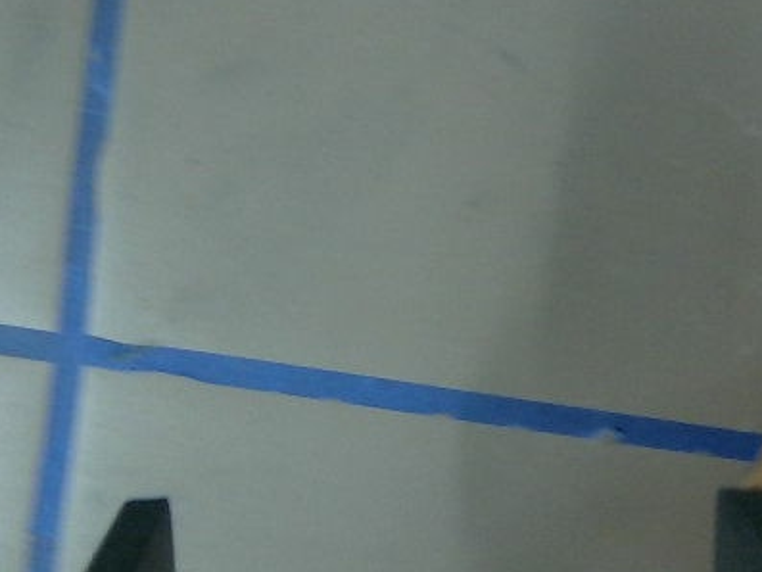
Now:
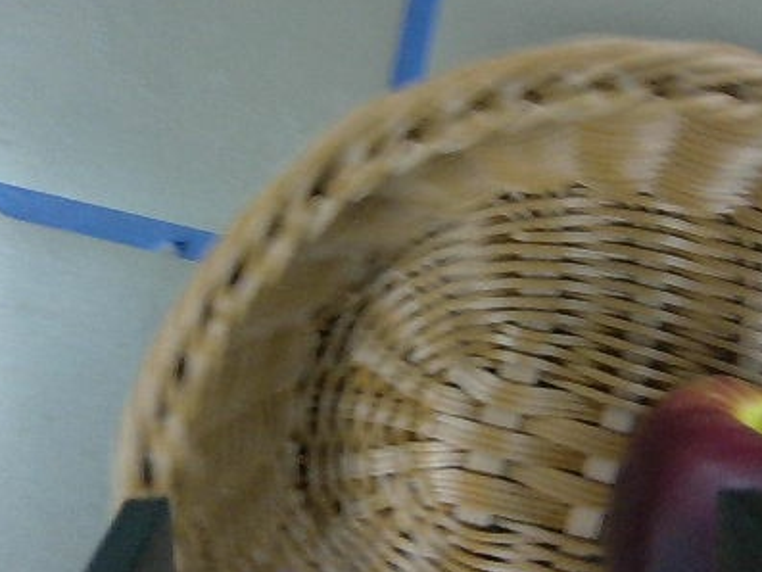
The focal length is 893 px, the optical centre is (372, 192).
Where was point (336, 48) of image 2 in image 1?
[751, 237]
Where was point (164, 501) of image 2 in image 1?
on the gripper
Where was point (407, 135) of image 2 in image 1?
out of view
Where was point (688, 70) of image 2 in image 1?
out of view
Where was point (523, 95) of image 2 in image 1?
out of view
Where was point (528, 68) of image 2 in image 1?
out of view
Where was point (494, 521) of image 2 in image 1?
out of view
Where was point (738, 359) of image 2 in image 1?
out of view
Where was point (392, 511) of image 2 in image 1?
out of view
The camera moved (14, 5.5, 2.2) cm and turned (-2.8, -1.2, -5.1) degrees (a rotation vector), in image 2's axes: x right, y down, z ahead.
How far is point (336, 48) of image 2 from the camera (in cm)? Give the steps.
In image 1: (751, 237)
Lens distortion: small
With the camera's turn undone = (751, 237) rotated by (2.8, 1.2, 5.1) degrees = (769, 228)
Disparity in x = 769 - 336 = 433 px
Pixels from centre = 769 - 372 = 397 px
Depth = (focal length * move right - pixels from centre * move ahead) / disparity = (893 * 14 - 397 * 2.2) / 433 = (12502 - 873.4) / 433 = 11628.6 / 433 = 26.9 cm
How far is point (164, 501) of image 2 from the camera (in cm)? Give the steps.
In image 1: it moves with the camera, so can't triangulate
Depth ≈ 14.3 cm
